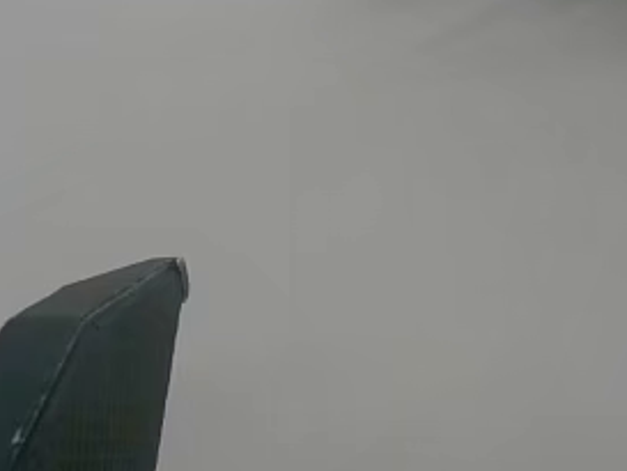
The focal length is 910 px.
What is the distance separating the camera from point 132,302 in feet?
0.28

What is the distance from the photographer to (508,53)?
29.2 centimetres

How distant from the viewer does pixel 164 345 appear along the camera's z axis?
0.10 meters

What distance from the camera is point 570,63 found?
0.933ft

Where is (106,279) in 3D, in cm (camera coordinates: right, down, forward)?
(-2.1, 0.5, 9.7)

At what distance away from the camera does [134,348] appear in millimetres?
86

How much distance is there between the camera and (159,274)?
95 millimetres

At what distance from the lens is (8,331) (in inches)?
3.07

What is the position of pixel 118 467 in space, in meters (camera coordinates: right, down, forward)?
(-0.017, 0.020, 0.080)

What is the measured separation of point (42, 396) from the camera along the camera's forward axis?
68 millimetres

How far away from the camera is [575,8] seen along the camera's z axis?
0.998 feet

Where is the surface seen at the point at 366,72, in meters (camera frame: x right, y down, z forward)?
(0.018, -0.053, 0.295)
